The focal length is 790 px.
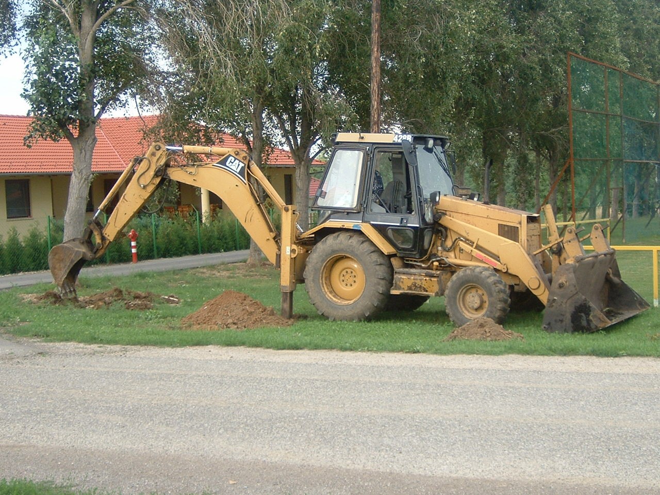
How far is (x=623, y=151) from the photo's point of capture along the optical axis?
2728 centimetres

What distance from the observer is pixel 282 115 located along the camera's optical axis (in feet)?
74.2

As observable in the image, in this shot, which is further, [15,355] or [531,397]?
[15,355]

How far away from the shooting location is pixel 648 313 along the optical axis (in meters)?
12.3

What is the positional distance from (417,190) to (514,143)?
19659 mm

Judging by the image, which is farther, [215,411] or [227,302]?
[227,302]

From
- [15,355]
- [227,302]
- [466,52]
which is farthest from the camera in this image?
[466,52]

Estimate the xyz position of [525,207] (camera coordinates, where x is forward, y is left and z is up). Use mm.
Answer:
(33250, -8181, 1697)

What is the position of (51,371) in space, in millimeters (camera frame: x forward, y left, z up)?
(9242, 3241, -1445)

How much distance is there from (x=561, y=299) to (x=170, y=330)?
5735 mm

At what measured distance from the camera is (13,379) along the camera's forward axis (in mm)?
8906

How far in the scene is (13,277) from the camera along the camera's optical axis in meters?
23.2

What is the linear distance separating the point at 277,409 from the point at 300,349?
9.95ft

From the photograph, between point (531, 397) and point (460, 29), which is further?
point (460, 29)

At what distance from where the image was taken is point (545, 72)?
28.0 meters

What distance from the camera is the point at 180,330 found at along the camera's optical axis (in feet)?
39.5

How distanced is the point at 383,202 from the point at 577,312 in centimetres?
346

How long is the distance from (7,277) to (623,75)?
21072mm

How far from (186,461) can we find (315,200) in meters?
7.38

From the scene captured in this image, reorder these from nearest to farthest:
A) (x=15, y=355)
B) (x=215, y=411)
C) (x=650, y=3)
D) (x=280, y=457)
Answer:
(x=280, y=457) < (x=215, y=411) < (x=15, y=355) < (x=650, y=3)

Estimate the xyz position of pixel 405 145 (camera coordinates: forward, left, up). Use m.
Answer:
(12.07, -1.15, 1.56)

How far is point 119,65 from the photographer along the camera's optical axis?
18328 mm

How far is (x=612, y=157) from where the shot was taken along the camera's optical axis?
26.7m
